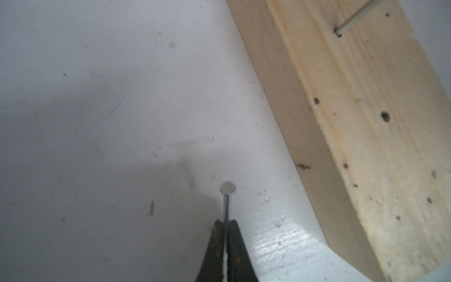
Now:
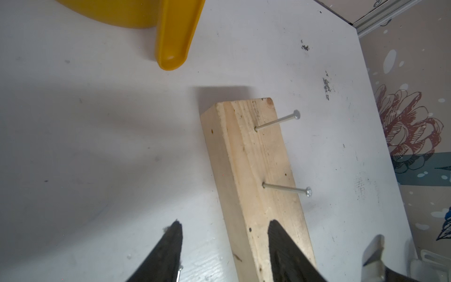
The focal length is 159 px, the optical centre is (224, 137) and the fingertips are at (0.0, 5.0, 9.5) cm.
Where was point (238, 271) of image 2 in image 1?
[305, 186]
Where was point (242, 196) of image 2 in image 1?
[295, 49]
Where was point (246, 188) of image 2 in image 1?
[302, 36]
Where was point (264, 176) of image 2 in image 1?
[336, 15]
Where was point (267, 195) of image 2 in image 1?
[347, 47]
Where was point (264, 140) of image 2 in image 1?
out of view
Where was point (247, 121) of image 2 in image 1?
out of view
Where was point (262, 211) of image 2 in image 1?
[338, 74]
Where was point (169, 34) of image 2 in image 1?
out of view
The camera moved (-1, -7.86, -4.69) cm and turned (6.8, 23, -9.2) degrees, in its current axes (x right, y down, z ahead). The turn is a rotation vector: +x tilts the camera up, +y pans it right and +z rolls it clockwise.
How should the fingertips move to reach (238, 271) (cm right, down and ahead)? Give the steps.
In image 1: (305, 186)
Lens distortion: small, but non-square pixels can throw off triangulation
Depth ≈ 16.5 cm
Right of the camera ≈ 1.4 cm
Down from the camera ≈ 13.0 cm
From the fingertips = (right, down, depth) - fingertips = (1.4, 13.0, 16.5) - (0.0, 5.0, 9.5) = (1.4, 8.0, 7.0) cm
Would closing now pinch that exact spot? no
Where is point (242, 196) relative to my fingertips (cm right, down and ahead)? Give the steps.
In image 1: (295, 49)
Lens distortion: small
Without the rotation = (295, 49) rotated by (-6.8, -23, 9.2) degrees = (235, 85)
Parallax in y = 85 - 196 = -111 px
Pixels from centre = 85 - 137 = -52 px
Depth = (focal length · move down - pixels from centre · move ahead) / parallax = (159 · (-7.86) - (-52) · (-4.69)) / (-111) = (-1249.74 - 243.88) / (-111) = -1493.62 / (-111) = 13.5 cm
Right of the camera ≈ 1.6 cm
Down from the camera ≈ 4.7 cm
From the fingertips = (right, down, depth) - fingertips = (1.6, 4.7, 13.5) - (0.0, 5.0, 9.5) = (1.6, -0.3, 4.0) cm
Would closing now pinch that exact spot? no
